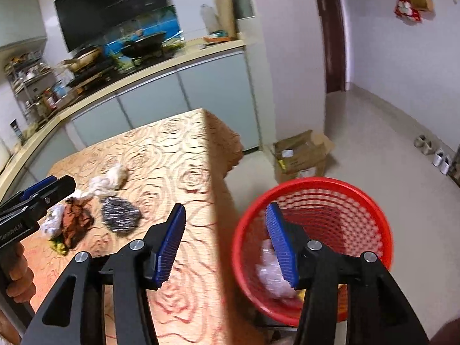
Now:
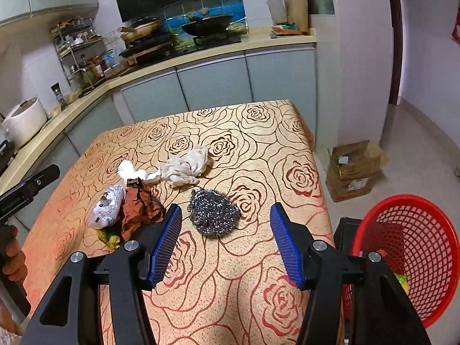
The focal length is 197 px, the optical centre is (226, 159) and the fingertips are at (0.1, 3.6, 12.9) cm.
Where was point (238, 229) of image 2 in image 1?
[139, 227]
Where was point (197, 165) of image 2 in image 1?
[114, 180]
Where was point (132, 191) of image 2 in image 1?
[67, 207]
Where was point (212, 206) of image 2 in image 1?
[114, 210]
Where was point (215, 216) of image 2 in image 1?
[119, 218]
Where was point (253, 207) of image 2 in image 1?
[151, 208]
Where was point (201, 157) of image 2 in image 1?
[116, 172]
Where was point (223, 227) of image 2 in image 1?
[125, 226]
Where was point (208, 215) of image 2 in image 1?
[111, 217]
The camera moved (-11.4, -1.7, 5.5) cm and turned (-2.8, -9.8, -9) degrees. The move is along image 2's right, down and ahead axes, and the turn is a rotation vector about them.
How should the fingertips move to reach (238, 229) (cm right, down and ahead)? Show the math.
In image 1: (139, 227)
Lens distortion: too large to triangulate
Estimated depth: about 23.9 cm
Right of the camera: about 1.5 cm
Down from the camera: about 8.8 cm
Offset = (right, down, depth) - fingertips = (1.5, 8.8, 23.9) - (0.1, 3.6, 12.9) = (1.4, 5.2, 11.0) cm
Would the fingertips close on that exact spot? no
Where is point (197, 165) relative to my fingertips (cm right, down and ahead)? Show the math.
In image 1: (114, 180)
Lens distortion: too large to triangulate
Estimated depth: about 31.7 cm
Right of the camera = (x - centre x) * depth / focal length = (197 - 226) * 31.7 / 197 = -4.7 cm
Down from the camera = (y - centre y) * depth / focal length = (165 - 159) * 31.7 / 197 = 1.0 cm
Offset = (right, down, depth) - fingertips = (-4.7, 1.0, 31.7) - (0.1, 3.6, 12.9) = (-4.8, -2.6, 18.8) cm
Would the fingertips close on that exact spot? no
